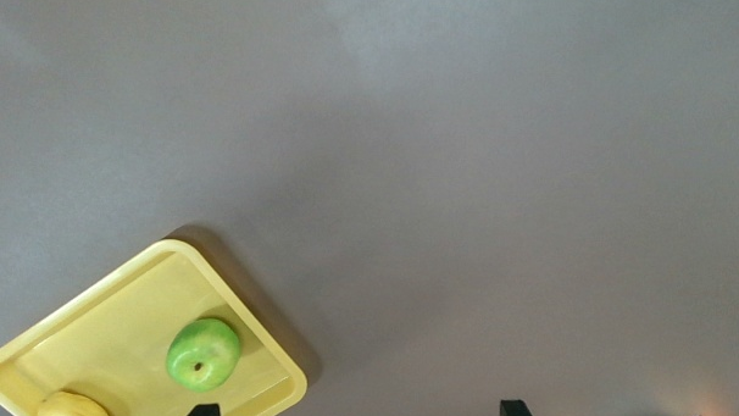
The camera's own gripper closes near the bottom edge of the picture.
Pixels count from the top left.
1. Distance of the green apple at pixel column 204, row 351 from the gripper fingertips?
42.4 cm.
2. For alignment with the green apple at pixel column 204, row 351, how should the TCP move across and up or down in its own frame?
Left: 19.9 cm and down: 11.0 cm.
